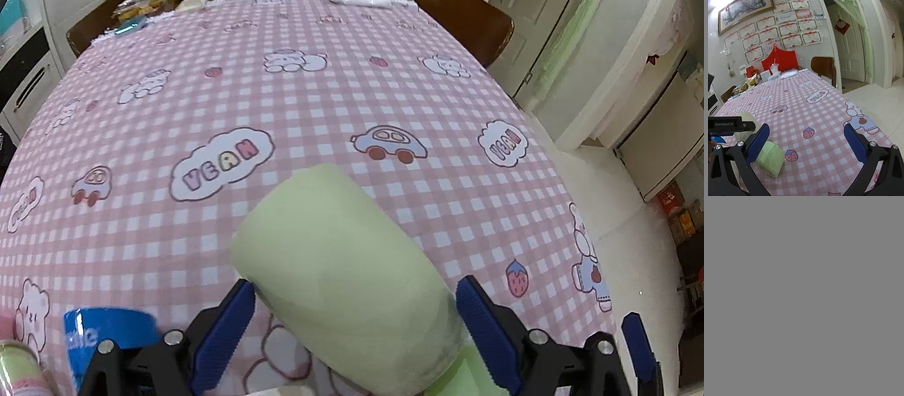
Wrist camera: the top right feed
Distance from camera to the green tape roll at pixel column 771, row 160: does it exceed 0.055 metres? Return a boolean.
true
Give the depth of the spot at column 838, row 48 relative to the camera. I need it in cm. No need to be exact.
approximately 196 centimetres
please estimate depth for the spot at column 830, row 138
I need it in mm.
approximately 178 millimetres
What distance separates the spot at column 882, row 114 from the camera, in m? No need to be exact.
approximately 0.98 metres
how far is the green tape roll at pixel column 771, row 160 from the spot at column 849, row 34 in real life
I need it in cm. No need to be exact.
approximately 228 centimetres
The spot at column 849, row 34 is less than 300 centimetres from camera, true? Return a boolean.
true
